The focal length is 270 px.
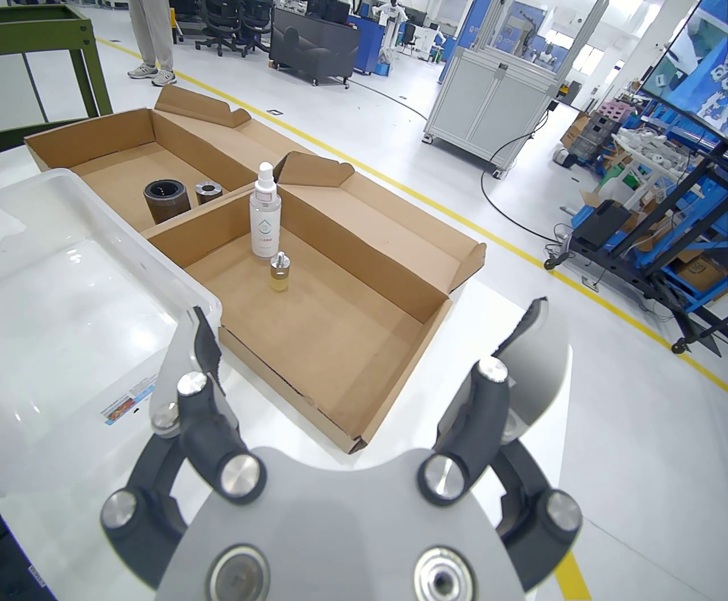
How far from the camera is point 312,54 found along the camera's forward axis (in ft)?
9.87

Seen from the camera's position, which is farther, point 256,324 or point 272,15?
point 272,15

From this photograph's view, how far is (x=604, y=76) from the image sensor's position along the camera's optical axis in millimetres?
4395

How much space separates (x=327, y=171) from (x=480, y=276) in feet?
4.19

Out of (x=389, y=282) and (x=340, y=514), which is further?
(x=389, y=282)

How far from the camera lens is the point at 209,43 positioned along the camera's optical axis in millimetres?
3335

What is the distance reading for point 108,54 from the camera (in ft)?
8.18

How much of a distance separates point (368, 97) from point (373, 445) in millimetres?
4164

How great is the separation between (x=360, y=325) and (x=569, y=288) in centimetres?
188.9

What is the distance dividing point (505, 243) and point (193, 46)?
446.8cm

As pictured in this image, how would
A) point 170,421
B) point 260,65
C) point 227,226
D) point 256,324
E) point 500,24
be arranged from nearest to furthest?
point 170,421 → point 256,324 → point 227,226 → point 500,24 → point 260,65

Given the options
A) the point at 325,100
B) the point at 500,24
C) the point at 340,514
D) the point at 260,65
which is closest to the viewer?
the point at 340,514

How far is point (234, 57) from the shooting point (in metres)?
3.31

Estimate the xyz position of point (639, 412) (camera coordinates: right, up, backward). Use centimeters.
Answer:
(136.0, -58.9, -117.5)

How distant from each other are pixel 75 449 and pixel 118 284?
194mm

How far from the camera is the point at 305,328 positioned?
1.179ft

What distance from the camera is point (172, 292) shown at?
28.7cm

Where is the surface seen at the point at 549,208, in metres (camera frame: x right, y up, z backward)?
(1.792, 0.753, -2.429)

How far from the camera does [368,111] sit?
3059 millimetres

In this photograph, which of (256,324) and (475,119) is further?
(475,119)

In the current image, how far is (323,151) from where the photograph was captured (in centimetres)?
205.6

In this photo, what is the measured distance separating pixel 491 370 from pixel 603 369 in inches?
69.54

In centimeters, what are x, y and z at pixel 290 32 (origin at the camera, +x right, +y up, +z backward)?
(-74.9, 294.8, -294.9)
